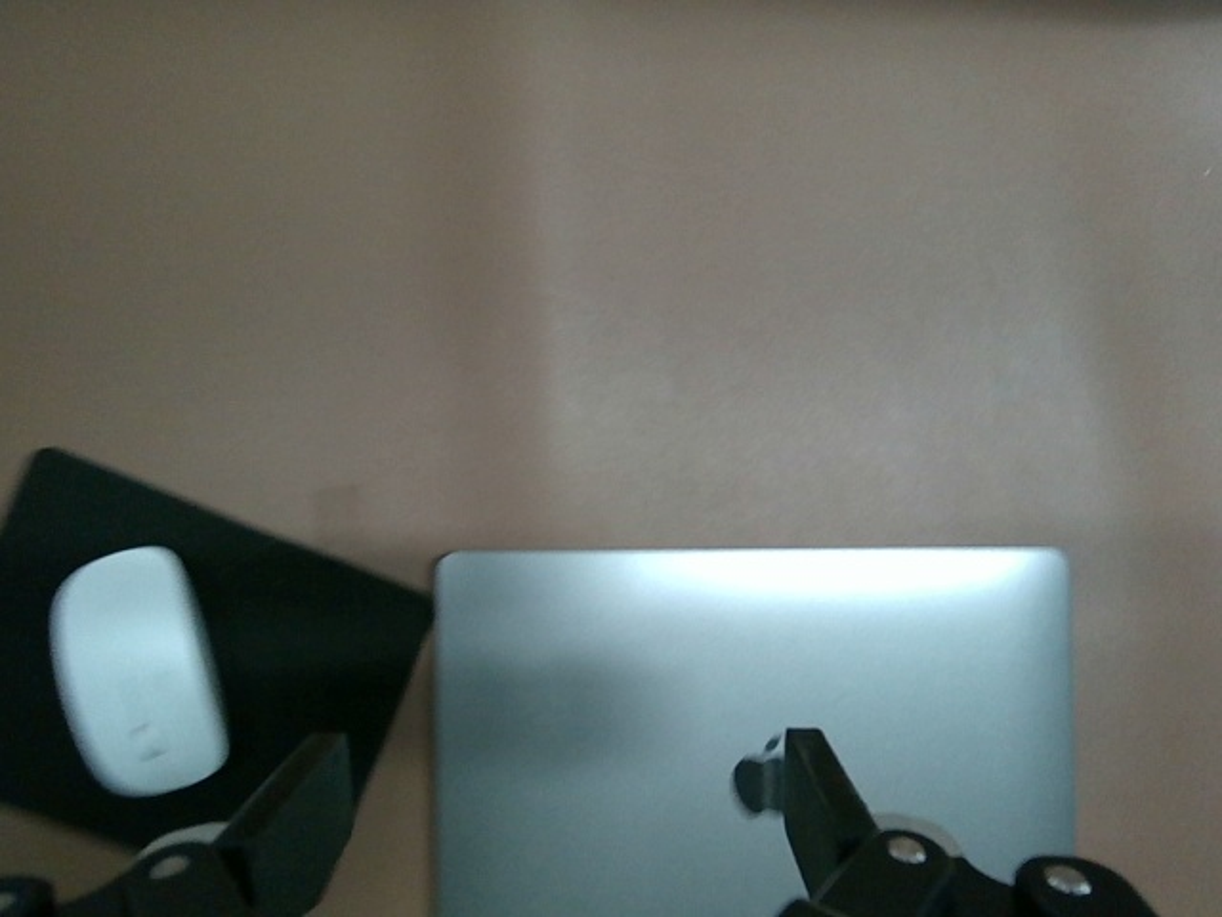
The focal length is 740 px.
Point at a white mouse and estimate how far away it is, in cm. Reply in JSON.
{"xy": [136, 665], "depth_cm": 32.6}
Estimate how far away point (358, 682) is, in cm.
35.1
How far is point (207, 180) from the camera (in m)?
0.358
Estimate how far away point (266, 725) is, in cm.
34.9
